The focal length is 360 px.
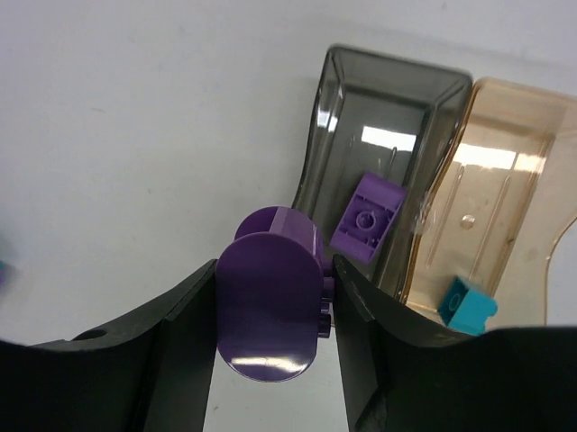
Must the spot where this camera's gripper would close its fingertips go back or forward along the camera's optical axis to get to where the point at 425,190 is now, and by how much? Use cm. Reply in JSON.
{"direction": "forward", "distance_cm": 7.1}

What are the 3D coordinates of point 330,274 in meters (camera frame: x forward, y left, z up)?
(0.135, -0.015, -0.021)

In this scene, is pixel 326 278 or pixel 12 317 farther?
pixel 12 317

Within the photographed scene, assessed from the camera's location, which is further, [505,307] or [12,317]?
[12,317]

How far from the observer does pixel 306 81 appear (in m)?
0.260

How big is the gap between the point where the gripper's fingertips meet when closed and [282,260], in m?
0.025

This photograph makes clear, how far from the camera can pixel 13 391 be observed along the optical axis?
0.133 ft

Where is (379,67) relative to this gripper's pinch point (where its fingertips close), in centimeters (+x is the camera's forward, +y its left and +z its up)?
(5.5, -5.6, 10.6)

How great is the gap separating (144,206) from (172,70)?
11.2cm

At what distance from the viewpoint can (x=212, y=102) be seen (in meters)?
0.276

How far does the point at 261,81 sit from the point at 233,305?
193mm

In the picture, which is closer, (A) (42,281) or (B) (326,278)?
(B) (326,278)

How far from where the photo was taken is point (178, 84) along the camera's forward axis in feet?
0.913

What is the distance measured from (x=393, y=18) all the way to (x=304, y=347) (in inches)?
8.97

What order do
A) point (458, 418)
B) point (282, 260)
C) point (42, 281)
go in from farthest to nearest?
point (42, 281), point (282, 260), point (458, 418)

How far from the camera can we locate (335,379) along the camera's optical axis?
0.947 ft

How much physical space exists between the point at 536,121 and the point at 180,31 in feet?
0.867

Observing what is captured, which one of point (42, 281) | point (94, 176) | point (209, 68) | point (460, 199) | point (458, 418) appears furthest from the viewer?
point (42, 281)

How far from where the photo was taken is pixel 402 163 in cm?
25.3

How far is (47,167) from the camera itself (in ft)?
1.021

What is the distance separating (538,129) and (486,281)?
0.361 ft

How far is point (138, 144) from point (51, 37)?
0.116 m

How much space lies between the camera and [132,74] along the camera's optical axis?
0.285 metres

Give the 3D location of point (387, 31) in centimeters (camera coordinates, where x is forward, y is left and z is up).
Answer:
(24.6, -6.7, 13.1)

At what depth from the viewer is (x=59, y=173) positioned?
31.0 cm

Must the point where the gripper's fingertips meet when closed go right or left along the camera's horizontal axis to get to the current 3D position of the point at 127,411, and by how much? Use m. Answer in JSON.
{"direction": "left", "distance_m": 0.024}

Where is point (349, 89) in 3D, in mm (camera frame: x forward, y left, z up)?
(252, -42, 92)
